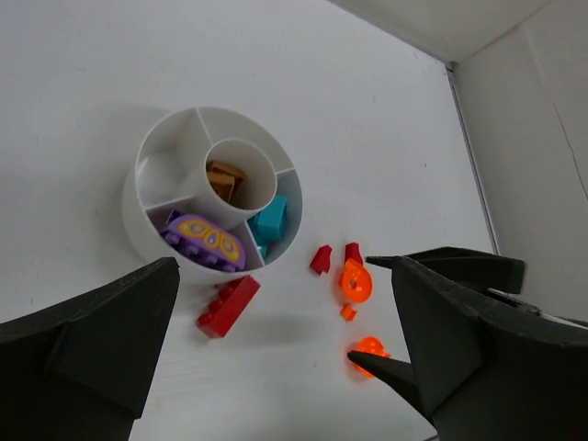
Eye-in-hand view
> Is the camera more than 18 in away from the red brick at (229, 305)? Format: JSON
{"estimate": false}
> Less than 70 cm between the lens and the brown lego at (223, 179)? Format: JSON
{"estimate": true}
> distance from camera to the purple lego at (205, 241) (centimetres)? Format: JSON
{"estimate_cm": 25.7}
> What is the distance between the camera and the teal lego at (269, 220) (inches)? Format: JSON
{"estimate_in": 12.4}
